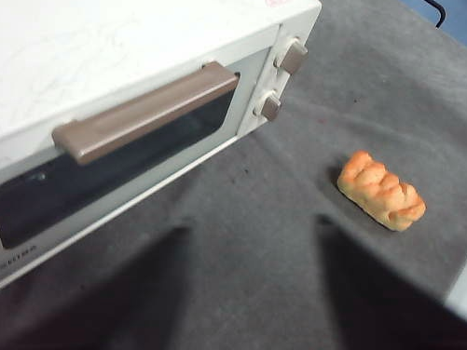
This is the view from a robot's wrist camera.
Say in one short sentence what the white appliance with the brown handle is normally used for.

It is normally used for toasting, baking or heating food.

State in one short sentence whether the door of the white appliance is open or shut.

The door is shut.

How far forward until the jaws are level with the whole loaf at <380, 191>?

~33.4 cm

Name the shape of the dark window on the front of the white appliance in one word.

Rectangular

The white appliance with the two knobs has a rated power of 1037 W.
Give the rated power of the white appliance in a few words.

1037 W

